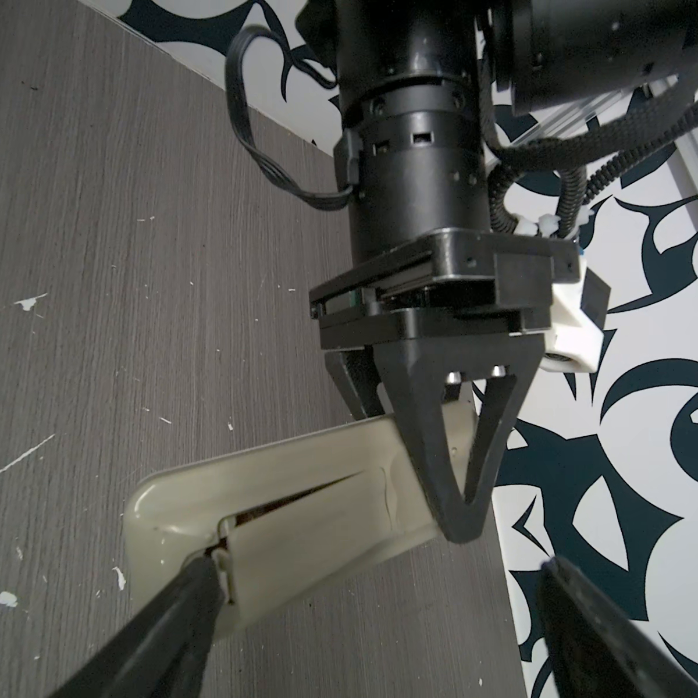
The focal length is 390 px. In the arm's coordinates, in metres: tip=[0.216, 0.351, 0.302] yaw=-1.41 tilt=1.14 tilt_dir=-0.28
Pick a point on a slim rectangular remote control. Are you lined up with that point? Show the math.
Slim rectangular remote control: pixel (308, 513)
Going straight down, the gripper lands at: (287, 578)
Error right in the image ≈ 0.002 m
Error up in the image ≈ 0.017 m
Image right, in the arm's axes = (cos(yaw), sin(yaw)) = (cos(-1.41), sin(-1.41)) = (0.160, -0.987)
Image up, in the arm's axes = (-sin(yaw), cos(yaw)) = (0.987, 0.160)
Move = error right × image right + error up × image up = 0.002 × (0.160, -0.987) + 0.017 × (0.987, 0.160) = (0.017, 0.001) m
Target = tip + move = (0.216, 0.351) + (0.017, 0.001) = (0.233, 0.352) m
Distance to move = √(0.017² + 0.001²) = 0.017 m
Lined up (within 0.02 m)? 0.017 < 0.02, so yes
